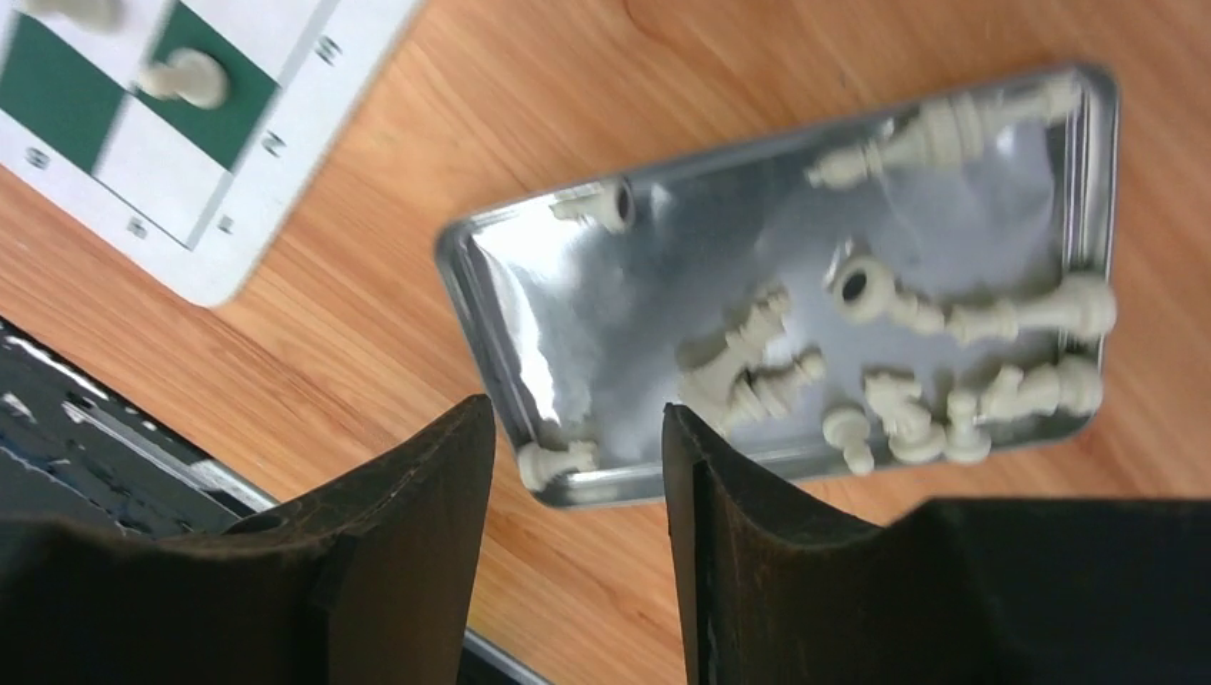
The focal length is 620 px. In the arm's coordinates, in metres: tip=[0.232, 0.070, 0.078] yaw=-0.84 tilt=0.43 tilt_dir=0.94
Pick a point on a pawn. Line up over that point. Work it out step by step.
Pawn: at (190, 77)
Where the gripper would land: (601, 306)
Error right in the picture ≈ -0.124 m
Error up in the picture ≈ 0.073 m
Picture right, in the arm's axes = (cos(yaw), sin(yaw)) = (cos(-0.84), sin(-0.84)) = (0.667, -0.745)
Picture up, in the arm's axes = (-sin(yaw), cos(yaw)) = (0.745, 0.667)
Move = error right × picture right + error up × picture up = -0.124 × (0.667, -0.745) + 0.073 × (0.745, 0.667) = (-0.028, 0.141) m
Goal = tip + move = (0.232, 0.070) + (-0.028, 0.141) = (0.204, 0.211) m
Distance to move = √((-0.028)² + 0.141²) = 0.144 m
Lined up before the move (within 0.02 m)? 0.144 ≥ 0.02, so no
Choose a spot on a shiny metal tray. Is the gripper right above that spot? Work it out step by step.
Shiny metal tray: at (581, 298)
Where the gripper would land: (601, 306)
Error right in the picture ≈ -0.007 m
Error up in the picture ≈ 0.003 m
Picture right, in the arm's axes = (cos(yaw), sin(yaw)) = (cos(-0.84), sin(-0.84)) = (0.667, -0.745)
Picture up, in the arm's axes = (-sin(yaw), cos(yaw)) = (0.745, 0.667)
Move = error right × picture right + error up × picture up = -0.007 × (0.667, -0.745) + 0.003 × (0.745, 0.667) = (-0.002, 0.007) m
Goal = tip + move = (0.232, 0.070) + (-0.002, 0.007) = (0.230, 0.077) m
Distance to move = √((-0.002)² + 0.007²) = 0.007 m
Lined up (within 0.02 m)? 0.007 < 0.02, so yes
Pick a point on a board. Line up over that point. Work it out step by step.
Board: at (179, 177)
Where the gripper would land: (601, 306)
Error right in the picture ≈ -0.145 m
Error up in the picture ≈ 0.042 m
Picture right, in the arm's axes = (cos(yaw), sin(yaw)) = (cos(-0.84), sin(-0.84)) = (0.667, -0.745)
Picture up, in the arm's axes = (-sin(yaw), cos(yaw)) = (0.745, 0.667)
Move = error right × picture right + error up × picture up = -0.145 × (0.667, -0.745) + 0.042 × (0.745, 0.667) = (-0.065, 0.136) m
Goal = tip + move = (0.232, 0.070) + (-0.065, 0.136) = (0.167, 0.206) m
Distance to move = √((-0.065)² + 0.136²) = 0.151 m
Lined up before the move (within 0.02 m)? 0.151 ≥ 0.02, so no
